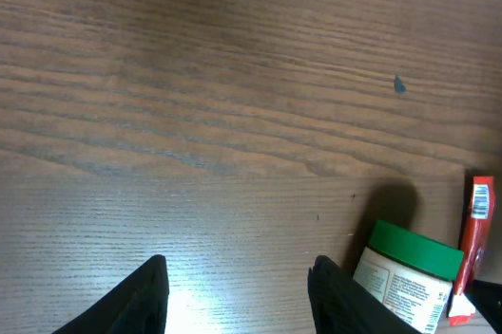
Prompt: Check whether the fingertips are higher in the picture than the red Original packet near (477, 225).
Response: no

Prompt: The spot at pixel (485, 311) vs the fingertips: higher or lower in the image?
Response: lower

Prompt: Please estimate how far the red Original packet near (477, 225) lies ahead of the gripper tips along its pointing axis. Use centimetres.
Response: 17.3

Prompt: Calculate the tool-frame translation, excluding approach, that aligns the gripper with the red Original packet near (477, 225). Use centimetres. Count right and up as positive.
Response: (23.8, -11.5)

